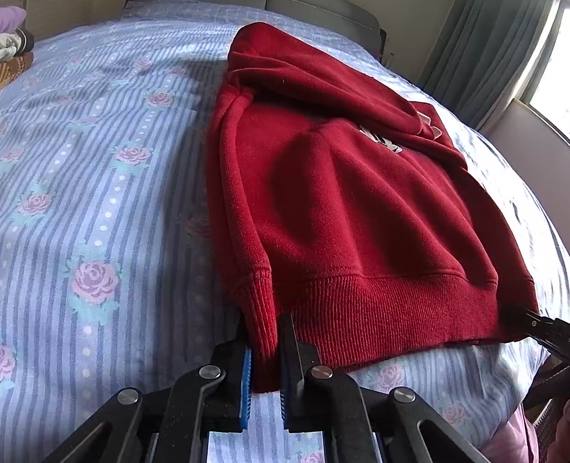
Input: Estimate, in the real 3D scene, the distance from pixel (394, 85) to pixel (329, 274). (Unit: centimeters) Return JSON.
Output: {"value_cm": 73.3}
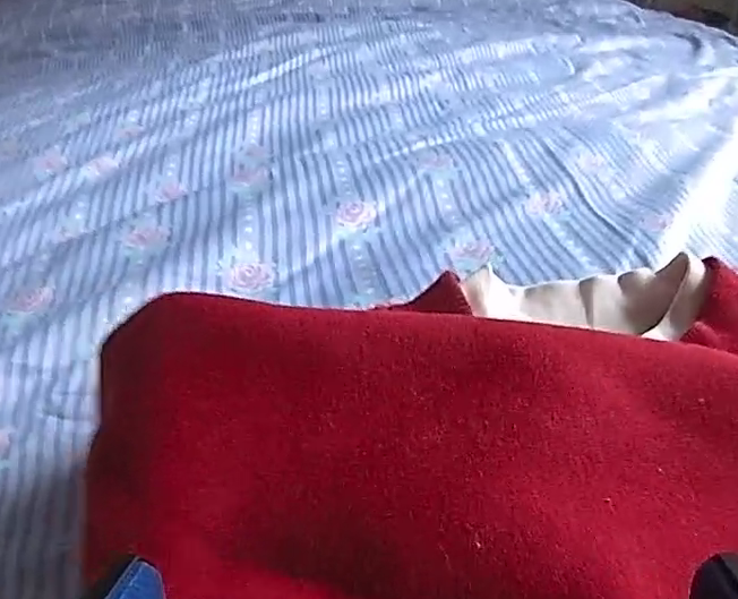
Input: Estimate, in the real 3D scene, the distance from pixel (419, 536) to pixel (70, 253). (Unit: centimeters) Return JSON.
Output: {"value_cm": 25.1}
